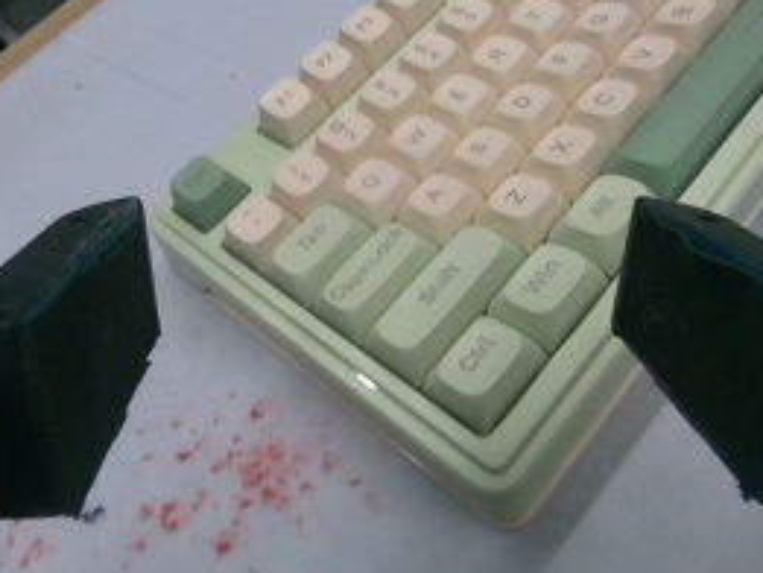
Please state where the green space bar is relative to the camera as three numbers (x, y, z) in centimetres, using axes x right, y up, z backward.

8.1, 3.7, -15.3

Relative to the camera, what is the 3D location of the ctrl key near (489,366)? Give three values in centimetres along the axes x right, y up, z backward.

2.8, -1.8, -13.3

